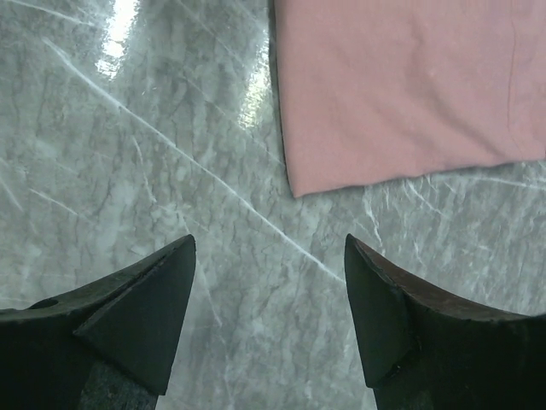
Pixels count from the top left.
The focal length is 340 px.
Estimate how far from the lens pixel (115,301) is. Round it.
The camera is 8 cm from pixel (115,301).

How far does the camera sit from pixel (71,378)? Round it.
Maybe 6 cm.

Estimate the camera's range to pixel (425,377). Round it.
Roughly 7 cm.

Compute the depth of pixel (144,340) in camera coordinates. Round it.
That's 10 cm.

